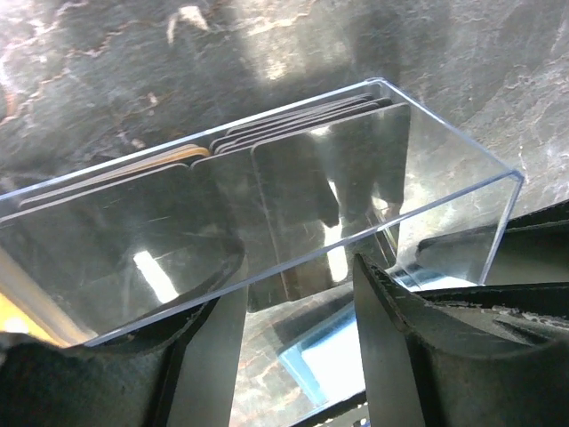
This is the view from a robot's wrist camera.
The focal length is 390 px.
Distance of point [207, 155] relative to point [437, 253] (centimetres)? Round it. Number only. Answer: 10
So is point [437, 253] further from the camera than 8.8 cm, would you say? Answer: Yes.
Tell me the distance between point [548, 137] and point [472, 124]. (Unit: centimetres) Round it. Number only. Answer: 6
How much distance separates the camera from point [235, 66] (centimetres)? Round it. Number only. Answer: 12
Camera distance of point [472, 124] (centimetres)? Round it. Number only. Answer: 17
